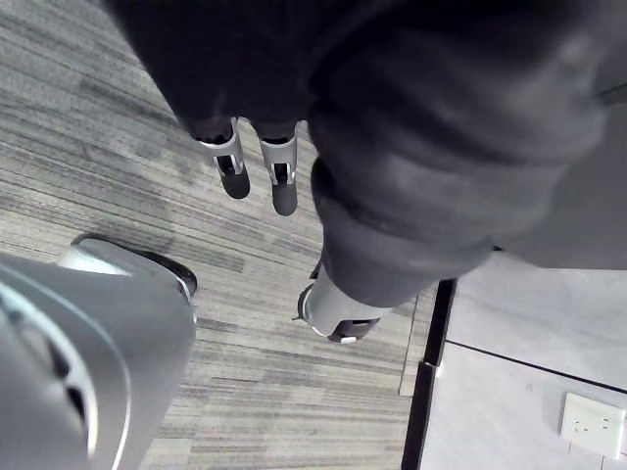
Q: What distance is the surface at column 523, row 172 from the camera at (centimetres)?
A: 6.1 centimetres
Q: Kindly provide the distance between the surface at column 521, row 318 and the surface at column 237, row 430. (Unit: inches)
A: 25.1 inches
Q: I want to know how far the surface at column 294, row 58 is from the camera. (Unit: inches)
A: 2.6 inches
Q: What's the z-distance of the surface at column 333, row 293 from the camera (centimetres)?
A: 10.8 centimetres
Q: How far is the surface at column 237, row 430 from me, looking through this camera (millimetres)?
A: 574 millimetres
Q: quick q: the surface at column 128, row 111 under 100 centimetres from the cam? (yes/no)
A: yes
